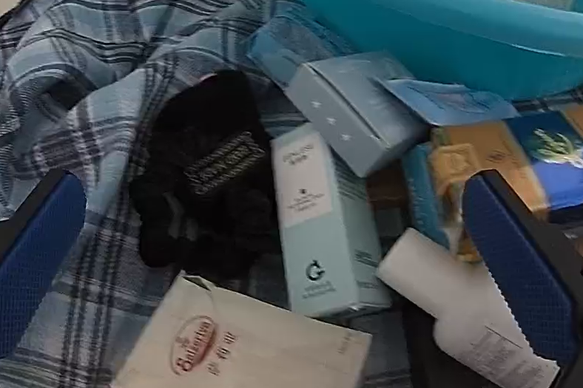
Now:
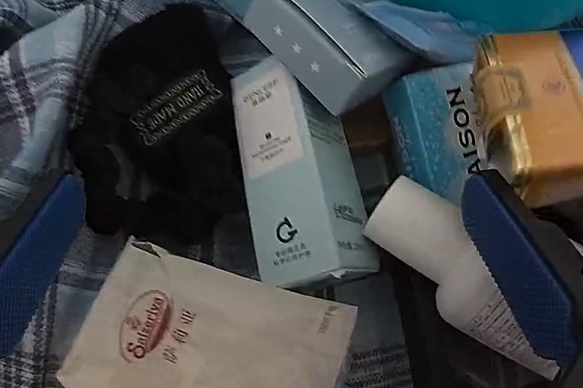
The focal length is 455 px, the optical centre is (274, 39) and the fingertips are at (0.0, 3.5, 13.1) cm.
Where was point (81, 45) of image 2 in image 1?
[141, 104]
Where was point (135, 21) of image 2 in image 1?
[189, 85]
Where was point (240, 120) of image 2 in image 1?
[279, 176]
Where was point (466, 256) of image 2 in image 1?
[461, 297]
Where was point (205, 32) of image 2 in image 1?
[248, 95]
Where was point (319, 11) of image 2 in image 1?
[350, 88]
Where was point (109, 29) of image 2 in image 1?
[165, 91]
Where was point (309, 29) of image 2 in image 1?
[342, 105]
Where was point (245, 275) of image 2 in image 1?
[278, 305]
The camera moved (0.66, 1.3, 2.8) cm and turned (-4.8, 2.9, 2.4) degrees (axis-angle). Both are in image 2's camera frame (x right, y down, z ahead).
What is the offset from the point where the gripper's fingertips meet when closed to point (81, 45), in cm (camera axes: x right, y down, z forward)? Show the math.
Same point in image 1: (141, 104)
Lens distortion: too large to triangulate
Depth ≈ 15.9 cm
Right of the camera ≈ -7.2 cm
Down from the camera ≈ 0.2 cm
From the fingertips = (right, down, depth) - fingertips = (-7.2, 0.2, 15.9) - (0.0, 3.5, 13.1) = (-7.2, -3.3, 2.8) cm
If I closed now, would that point be between the fingertips? no
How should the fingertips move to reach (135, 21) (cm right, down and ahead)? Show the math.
Same point in image 1: (189, 85)
Lens distortion: too large to triangulate
Depth ≈ 18.0 cm
Right of the camera ≈ -5.7 cm
Down from the camera ≈ -0.7 cm
From the fingertips = (right, down, depth) - fingertips = (-5.7, -0.7, 18.0) - (0.0, 3.5, 13.1) = (-5.7, -4.2, 4.9) cm
If I closed now, would that point be between the fingertips? no
